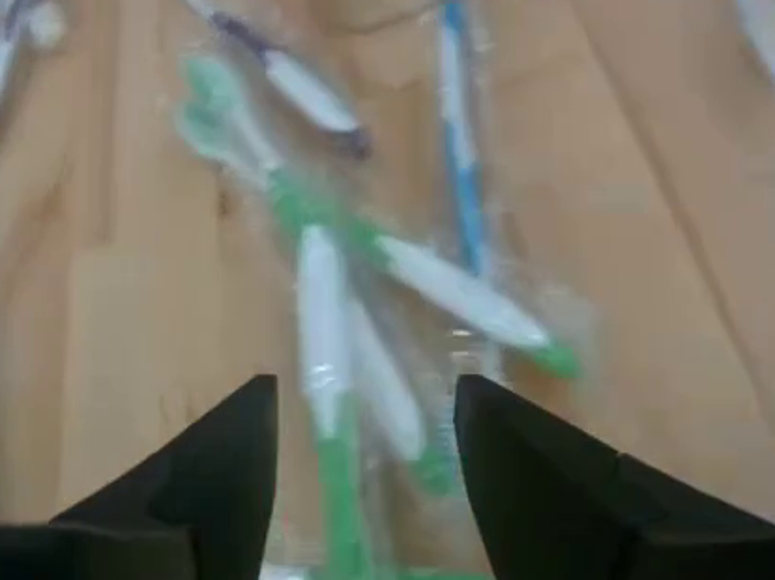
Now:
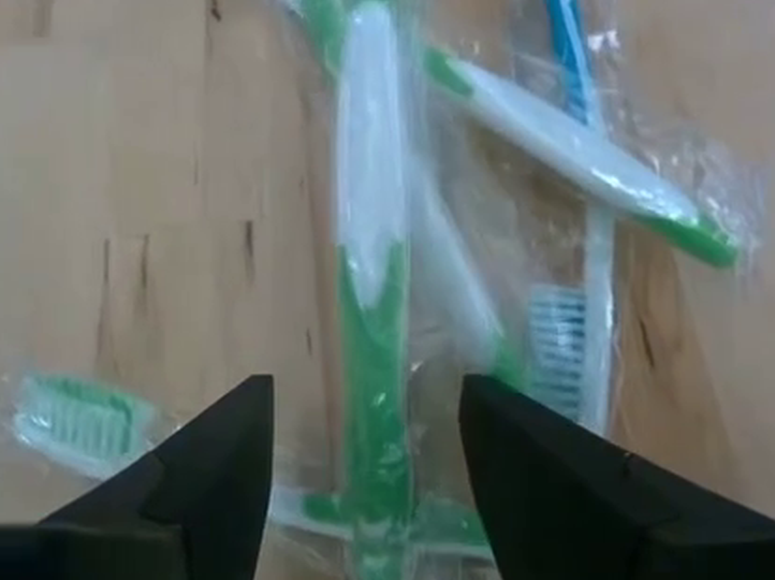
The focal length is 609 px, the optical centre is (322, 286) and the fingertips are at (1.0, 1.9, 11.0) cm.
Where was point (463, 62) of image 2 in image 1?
[387, 238]
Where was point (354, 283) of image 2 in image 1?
[319, 422]
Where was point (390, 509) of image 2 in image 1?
[354, 575]
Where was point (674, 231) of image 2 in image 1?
[537, 355]
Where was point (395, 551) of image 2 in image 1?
out of view
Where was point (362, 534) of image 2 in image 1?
out of view
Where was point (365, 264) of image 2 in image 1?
[326, 410]
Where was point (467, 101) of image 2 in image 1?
[389, 268]
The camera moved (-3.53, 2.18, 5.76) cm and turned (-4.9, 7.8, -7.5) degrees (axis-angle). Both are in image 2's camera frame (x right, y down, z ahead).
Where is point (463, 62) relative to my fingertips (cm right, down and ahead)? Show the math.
Match in image 1: (387, 238)
Lens distortion: small
With the camera's turn undone = (387, 238) rotated by (4.9, -7.8, 7.5) degrees = (313, 189)
Disparity in x = 313 − 463 = -150 px
Pixels from centre = 313 − 322 = -9 px
Depth = (focal length × move right − pixels from centre × move ahead) ÷ disparity = (609 × (-3.53) − (-9) × 5.76) ÷ (-150) = (-2149.77 − (-51.84)) ÷ (-150) = -2097.93 ÷ (-150) = 14.0 cm
Right of the camera = (x − centre x) × depth ÷ focal length = (463 − 322) × 14.0 ÷ 609 = 3.2 cm
Down from the camera = (y − centre y) × depth ÷ focal length = (62 − 286) × 14.0 ÷ 609 = -5.1 cm
Offset = (right, down, depth) − fingertips = (3.2, -5.1, 14.0) − (1.0, 1.9, 11.0) = (2.2, -7.0, 3.0) cm
Would closing now pinch that exact spot? no
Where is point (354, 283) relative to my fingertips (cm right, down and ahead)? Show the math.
Match in image 1: (319, 422)
Lens distortion: small
With the camera's turn undone = (319, 422) rotated by (4.9, -7.8, 7.5) degrees = (222, 363)
Disparity in x = 222 − 354 = -132 px
Pixels from centre = 222 − 322 = -100 px
Depth = (focal length × move right − pixels from centre × move ahead) ÷ disparity = (609 × (-3.53) − (-100) × 5.76) ÷ (-132) = (-2149.77 − (-576)) ÷ (-132) = -1573.77 ÷ (-132) = 11.9 cm
Right of the camera = (x − centre x) × depth ÷ focal length = (354 − 322) × 11.9 ÷ 609 = 0.6 cm
Down from the camera = (y − centre y) × depth ÷ focal length = (283 − 286) × 11.9 ÷ 609 = -0.1 cm
Offset = (right, down, depth) − fingertips = (0.6, -0.1, 11.9) − (1.0, 1.9, 11.0) = (-0.4, -2.0, 0.9) cm
Would closing now pinch that exact spot? no
